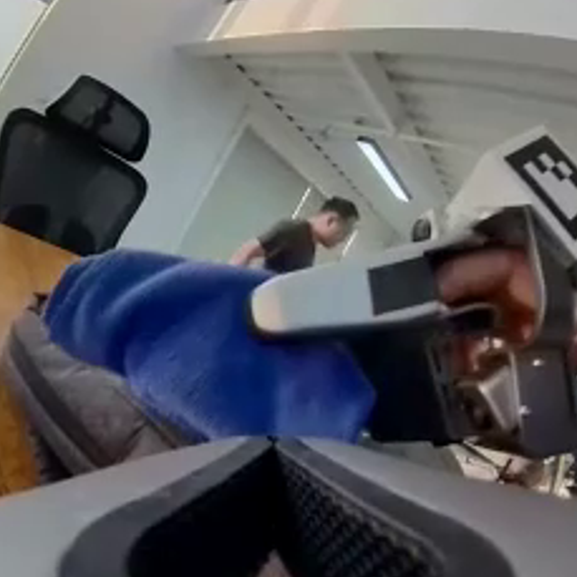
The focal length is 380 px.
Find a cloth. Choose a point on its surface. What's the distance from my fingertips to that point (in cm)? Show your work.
Where the fingertips would meet: pixel (295, 420), depth: about 11.0 cm
Cloth: pixel (152, 318), depth: about 15.8 cm
Ahead = object depth - fingertip depth = 15.8 - 11.0 = 4.8 cm
Right of the fingertips: about -5.8 cm
Down from the fingertips: about -2.2 cm
Straight-line distance = sqrt(ahead^2 + right^2 + down^2) = sqrt(4.8^2 + (-5.8)^2 + (-2.2)^2) = 7.8 cm
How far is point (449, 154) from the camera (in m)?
3.355
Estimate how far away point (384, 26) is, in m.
1.936
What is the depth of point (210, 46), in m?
3.227
